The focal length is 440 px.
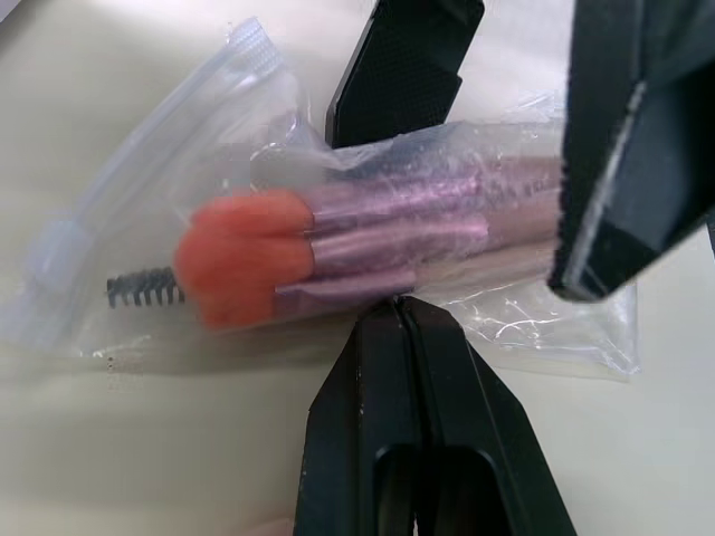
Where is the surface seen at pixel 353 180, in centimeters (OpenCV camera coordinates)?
(-0.1, -1.8, 9.1)

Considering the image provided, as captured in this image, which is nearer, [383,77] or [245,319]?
[245,319]

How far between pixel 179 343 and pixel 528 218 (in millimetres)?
76

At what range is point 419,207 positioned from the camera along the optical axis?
0.283ft

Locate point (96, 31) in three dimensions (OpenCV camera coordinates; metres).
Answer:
(-0.070, -0.063, 0.117)

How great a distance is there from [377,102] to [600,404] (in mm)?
88

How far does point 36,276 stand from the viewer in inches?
3.34

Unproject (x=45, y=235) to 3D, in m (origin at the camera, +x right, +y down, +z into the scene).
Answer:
(-0.062, -0.006, 0.087)

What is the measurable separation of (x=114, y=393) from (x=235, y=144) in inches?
2.32

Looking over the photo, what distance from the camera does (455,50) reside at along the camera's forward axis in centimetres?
11.2

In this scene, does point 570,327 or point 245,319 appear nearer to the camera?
point 245,319

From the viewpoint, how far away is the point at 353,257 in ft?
0.27

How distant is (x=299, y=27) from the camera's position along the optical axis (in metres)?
0.13

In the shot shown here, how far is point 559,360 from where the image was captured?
10.1 centimetres

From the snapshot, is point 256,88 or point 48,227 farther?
point 256,88

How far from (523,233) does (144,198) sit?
81 mm

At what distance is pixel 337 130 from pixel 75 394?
0.08 meters

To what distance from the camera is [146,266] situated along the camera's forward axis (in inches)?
3.46

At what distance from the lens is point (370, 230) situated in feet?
0.27

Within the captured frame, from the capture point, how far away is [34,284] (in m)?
0.09

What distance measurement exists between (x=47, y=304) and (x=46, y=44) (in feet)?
0.24
